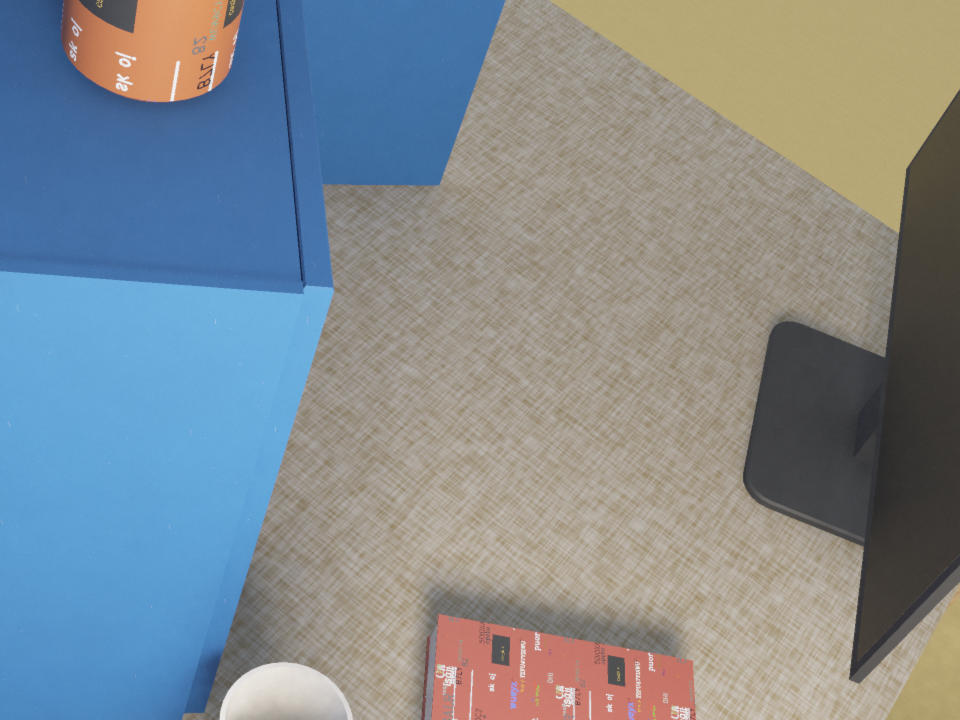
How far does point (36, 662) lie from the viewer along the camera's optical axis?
0.914m

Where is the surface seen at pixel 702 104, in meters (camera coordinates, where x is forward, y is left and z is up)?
(1.585, -0.231, 0.266)

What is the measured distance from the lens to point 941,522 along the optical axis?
1.020m

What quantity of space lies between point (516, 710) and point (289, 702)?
0.172 metres

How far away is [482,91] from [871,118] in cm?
164.6

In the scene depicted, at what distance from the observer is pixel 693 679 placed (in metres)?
1.096

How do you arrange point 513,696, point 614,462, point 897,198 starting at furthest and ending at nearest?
point 897,198, point 614,462, point 513,696

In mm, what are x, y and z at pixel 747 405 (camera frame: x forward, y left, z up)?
(1329, -233, -40)

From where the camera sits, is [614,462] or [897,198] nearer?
[614,462]

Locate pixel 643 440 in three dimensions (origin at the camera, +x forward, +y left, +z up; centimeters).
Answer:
(127.0, -13.6, -6.7)

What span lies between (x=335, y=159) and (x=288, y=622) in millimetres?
443

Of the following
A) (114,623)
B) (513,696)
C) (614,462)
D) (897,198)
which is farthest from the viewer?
(897,198)

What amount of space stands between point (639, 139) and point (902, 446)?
487mm

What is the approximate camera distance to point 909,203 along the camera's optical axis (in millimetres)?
1416

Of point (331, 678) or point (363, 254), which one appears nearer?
point (331, 678)

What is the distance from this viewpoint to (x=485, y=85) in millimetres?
1506

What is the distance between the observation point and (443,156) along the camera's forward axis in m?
1.363

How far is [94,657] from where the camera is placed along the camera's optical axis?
91.9cm

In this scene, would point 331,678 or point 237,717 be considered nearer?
point 237,717

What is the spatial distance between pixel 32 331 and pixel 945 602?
841mm

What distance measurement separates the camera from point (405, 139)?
1.333 metres

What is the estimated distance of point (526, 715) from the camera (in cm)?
104.0

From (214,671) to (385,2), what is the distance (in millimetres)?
545
